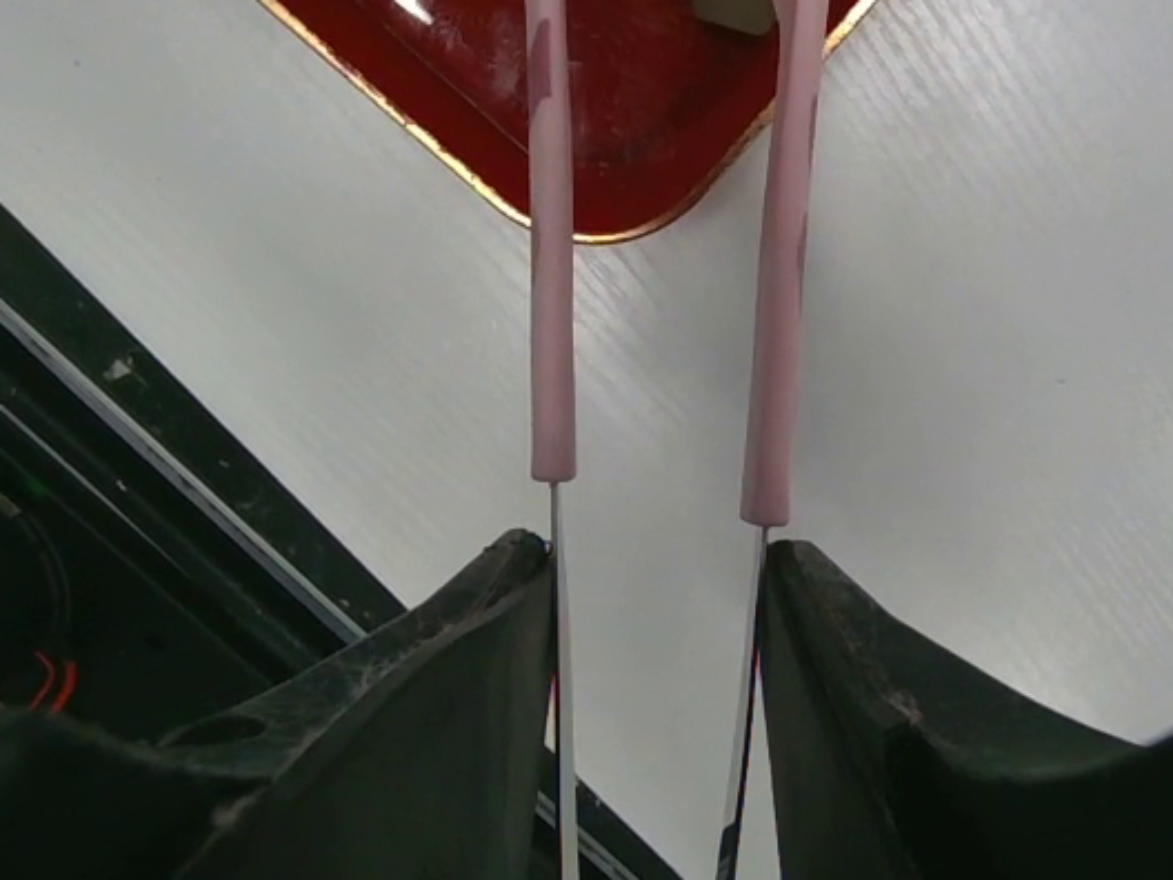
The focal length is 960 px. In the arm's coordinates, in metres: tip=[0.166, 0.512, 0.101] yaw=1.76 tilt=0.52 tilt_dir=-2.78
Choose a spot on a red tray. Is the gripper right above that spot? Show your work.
Red tray: at (420, 36)
Where the gripper would land: (695, 377)
Gap right in the picture ≈ -0.058 m
Gap up in the picture ≈ 0.074 m
Picture right, in the arm's axes = (cos(yaw), sin(yaw)) = (cos(1.76), sin(1.76)) = (-0.188, 0.982)
Picture up, in the arm's axes = (-sin(yaw), cos(yaw)) = (-0.982, -0.188)
Move = gap right × picture right + gap up × picture up = -0.058 × (-0.188, 0.982) + 0.074 × (-0.982, -0.188) = (-0.062, -0.071) m
New position = tip + move = (0.166, 0.512) + (-0.062, -0.071) = (0.104, 0.441) m
Length of the move = √((-0.062)² + (-0.071)²) = 0.094 m
Lined up (within 0.02 m)? 0.094 ≥ 0.02, so no
